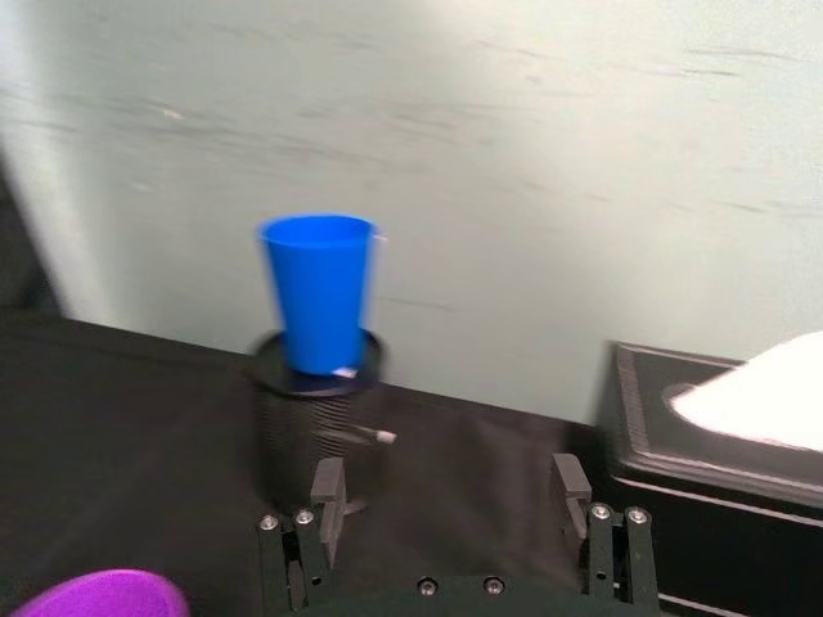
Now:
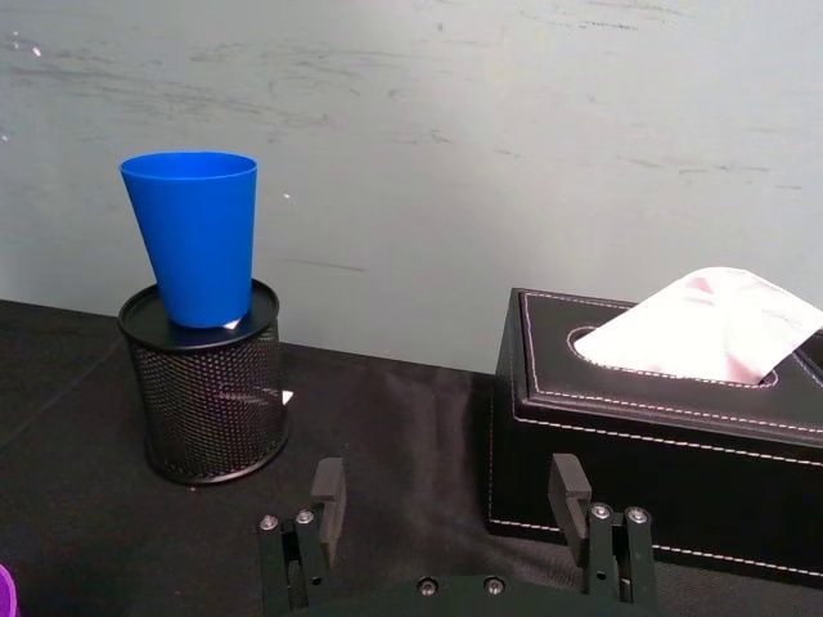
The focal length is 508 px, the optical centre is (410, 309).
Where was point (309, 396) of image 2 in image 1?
[404, 437]
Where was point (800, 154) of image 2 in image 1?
out of view
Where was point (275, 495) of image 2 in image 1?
[371, 532]
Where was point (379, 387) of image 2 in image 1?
[472, 432]
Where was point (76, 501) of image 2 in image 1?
[202, 523]
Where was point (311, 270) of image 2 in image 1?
[401, 308]
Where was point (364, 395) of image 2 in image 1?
[457, 439]
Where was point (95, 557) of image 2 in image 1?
[219, 577]
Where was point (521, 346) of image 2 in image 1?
[619, 402]
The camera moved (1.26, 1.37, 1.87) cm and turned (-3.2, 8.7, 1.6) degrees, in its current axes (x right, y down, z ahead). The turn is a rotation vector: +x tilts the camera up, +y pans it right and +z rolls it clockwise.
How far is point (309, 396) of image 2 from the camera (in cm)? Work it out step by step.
In image 1: (404, 437)
Lens distortion: small
Without the rotation = (404, 437) rotated by (3.2, -8.7, -1.6) degrees = (330, 410)
Shift in x = 330 - 309 = 21 px
Pixels from centre = 330 - 410 = -80 px
Depth = (focal length * move right - pixels from centre * move ahead) / shift = (508 * 1.26 - (-80) * 1.87) / 21 = (640.08 - (-149.6)) / 21 = 789.68 / 21 = 37.6 cm
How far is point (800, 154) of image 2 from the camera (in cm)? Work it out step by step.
In image 1: out of view, so can't triangulate
Depth by eye ≈ 53.5 cm
